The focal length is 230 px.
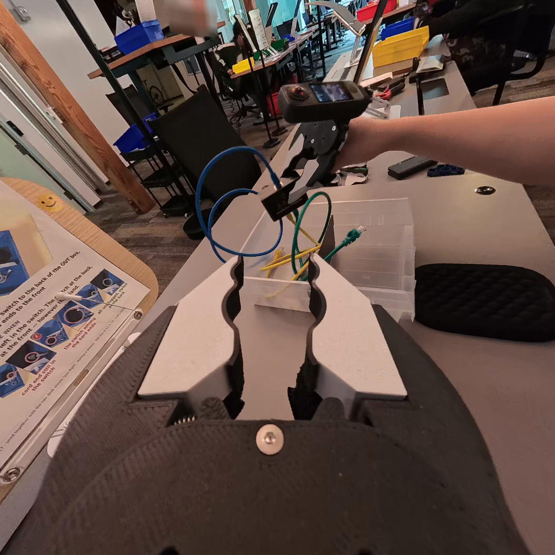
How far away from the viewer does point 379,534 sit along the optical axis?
1.52 inches

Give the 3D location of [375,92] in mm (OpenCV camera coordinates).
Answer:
(531, -995, 1256)

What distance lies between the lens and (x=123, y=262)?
35.6 cm

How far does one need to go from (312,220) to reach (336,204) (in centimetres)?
6.7

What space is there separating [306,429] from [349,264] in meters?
0.45

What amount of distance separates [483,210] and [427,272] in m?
0.23

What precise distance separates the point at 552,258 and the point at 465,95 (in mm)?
941

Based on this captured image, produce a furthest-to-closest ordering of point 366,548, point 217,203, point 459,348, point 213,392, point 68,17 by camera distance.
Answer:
point 68,17 → point 217,203 → point 459,348 → point 213,392 → point 366,548

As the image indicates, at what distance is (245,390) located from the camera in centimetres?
36.7

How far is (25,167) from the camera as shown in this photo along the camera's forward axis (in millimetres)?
3038

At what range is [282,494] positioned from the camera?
1.68 inches

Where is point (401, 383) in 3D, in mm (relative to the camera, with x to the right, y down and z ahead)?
(35, 30, 65)

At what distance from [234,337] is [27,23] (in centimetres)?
576.6

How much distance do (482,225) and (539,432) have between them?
0.35 m

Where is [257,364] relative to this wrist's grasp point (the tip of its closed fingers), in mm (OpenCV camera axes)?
(-33, 161, 237)

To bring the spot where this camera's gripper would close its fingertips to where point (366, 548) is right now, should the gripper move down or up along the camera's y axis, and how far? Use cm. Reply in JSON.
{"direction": "down", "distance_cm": 5.8}

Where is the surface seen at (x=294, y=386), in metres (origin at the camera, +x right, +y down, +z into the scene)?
(0.026, 0.164, 0.350)

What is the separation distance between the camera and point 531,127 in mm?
259

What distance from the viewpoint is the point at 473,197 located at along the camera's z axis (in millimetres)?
509

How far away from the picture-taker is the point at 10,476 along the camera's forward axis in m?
0.23

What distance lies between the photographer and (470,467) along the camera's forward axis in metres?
0.05

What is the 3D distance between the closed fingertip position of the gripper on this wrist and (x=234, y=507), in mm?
124

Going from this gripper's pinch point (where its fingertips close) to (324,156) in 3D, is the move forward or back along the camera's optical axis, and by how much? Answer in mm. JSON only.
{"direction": "forward", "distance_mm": 205}

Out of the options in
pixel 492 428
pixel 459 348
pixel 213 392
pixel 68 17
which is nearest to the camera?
pixel 213 392

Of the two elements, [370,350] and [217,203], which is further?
[217,203]

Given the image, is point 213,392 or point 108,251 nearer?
point 213,392

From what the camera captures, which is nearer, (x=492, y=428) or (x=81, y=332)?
(x=492, y=428)
